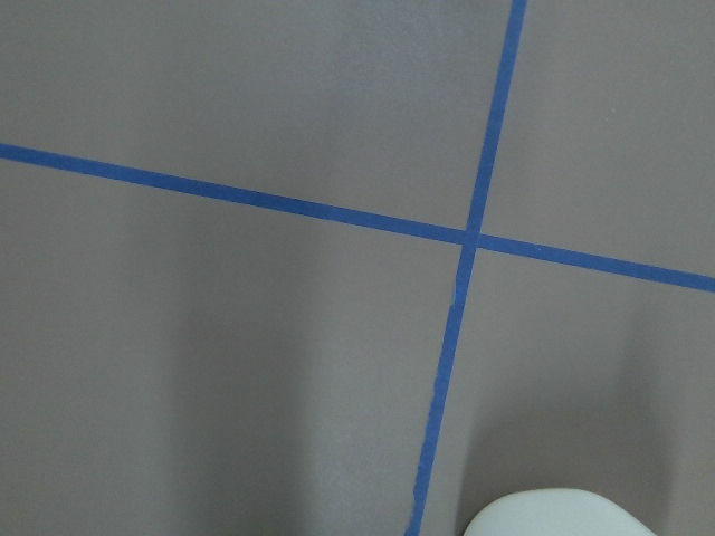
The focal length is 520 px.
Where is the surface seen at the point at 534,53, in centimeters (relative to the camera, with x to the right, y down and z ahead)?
(11.9, -14.4, 34.9)

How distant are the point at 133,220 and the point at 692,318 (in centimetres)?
39.0

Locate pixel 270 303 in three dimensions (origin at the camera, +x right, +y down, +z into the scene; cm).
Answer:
(-6.0, 2.5, 35.4)

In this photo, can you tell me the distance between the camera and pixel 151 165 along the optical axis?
350 mm

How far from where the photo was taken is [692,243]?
1.164 feet

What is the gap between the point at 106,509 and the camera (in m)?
0.358

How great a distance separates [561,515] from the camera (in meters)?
0.334

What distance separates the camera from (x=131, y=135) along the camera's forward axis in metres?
0.349

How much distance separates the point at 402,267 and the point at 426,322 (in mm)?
41

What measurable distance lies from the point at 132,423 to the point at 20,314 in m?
0.107

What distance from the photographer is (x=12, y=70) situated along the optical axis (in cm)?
34.7

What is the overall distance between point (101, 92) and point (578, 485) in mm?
424

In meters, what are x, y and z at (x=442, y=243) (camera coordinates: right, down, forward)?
(0.058, -0.015, 0.353)

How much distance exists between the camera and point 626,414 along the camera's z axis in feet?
1.176

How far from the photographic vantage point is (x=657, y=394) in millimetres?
358

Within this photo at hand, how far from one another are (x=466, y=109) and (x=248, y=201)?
0.160 metres

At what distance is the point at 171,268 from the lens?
1.157ft

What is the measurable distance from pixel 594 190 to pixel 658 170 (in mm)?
46
